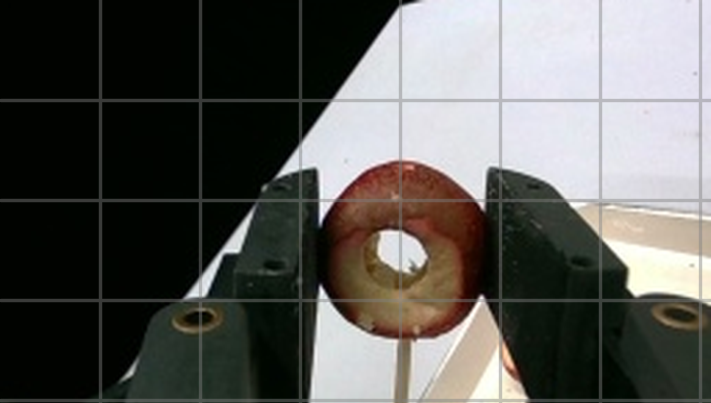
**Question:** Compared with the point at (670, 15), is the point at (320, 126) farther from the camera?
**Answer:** Yep.

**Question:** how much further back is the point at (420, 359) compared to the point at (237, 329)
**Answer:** Approximately 23.3 centimetres.

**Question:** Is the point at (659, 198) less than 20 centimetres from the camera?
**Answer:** Nope.

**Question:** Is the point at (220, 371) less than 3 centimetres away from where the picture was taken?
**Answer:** Nope.

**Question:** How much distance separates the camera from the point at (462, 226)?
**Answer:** Approximately 9.5 centimetres.

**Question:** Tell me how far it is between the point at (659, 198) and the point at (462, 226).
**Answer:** Approximately 20.3 centimetres.

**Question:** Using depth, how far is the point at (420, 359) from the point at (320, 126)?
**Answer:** Approximately 32.5 centimetres.

